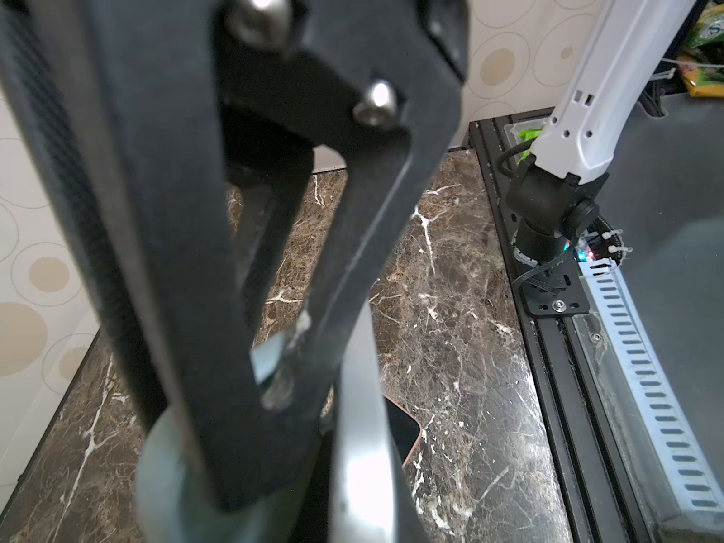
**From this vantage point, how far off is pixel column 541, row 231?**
I'd say 373 mm.

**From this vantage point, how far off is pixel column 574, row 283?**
I'd say 403 mm.

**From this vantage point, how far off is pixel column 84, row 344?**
I'd say 560 mm.

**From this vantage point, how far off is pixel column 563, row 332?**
I'd say 384 mm.

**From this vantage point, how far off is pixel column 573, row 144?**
I'd say 294 mm.

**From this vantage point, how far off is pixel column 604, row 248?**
I'd say 424 mm.

